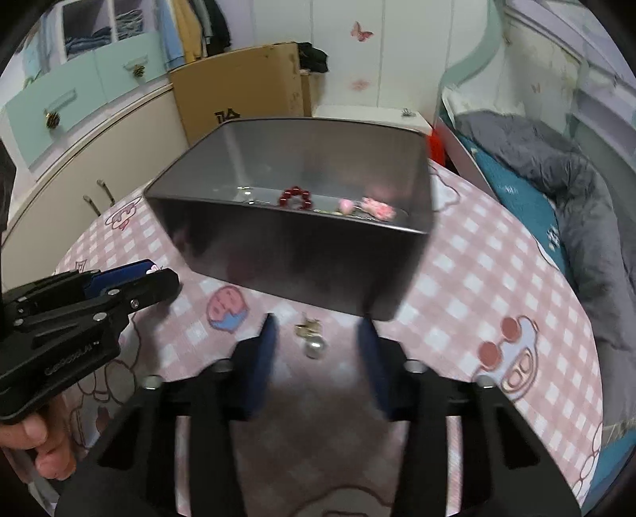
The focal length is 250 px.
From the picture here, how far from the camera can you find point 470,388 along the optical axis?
0.06 m

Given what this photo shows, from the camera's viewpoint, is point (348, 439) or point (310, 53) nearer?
point (348, 439)

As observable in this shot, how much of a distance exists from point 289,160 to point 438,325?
0.15 metres

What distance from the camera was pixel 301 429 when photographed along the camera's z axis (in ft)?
0.31

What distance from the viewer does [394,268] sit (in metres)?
0.09

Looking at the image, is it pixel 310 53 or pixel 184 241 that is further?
pixel 310 53

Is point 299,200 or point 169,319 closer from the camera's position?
point 169,319

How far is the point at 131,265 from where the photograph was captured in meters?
0.13

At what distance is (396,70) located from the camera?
3.455ft

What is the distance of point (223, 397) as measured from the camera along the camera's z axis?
6.5 centimetres

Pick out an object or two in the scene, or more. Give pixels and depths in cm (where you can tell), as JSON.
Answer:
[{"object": "bed", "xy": [576, 198]}, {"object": "pearl earring", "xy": [312, 339], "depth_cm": 12.3}]

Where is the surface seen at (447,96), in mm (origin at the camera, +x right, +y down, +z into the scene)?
(747, -930, 1030)

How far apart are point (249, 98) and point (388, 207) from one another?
0.80m

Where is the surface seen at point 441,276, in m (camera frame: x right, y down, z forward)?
(0.078, 0.011, 0.141)

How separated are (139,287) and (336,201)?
0.15 metres

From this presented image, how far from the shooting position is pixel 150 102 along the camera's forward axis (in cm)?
58.7

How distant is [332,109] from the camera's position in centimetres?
121.6

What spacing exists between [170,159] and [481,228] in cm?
101.4
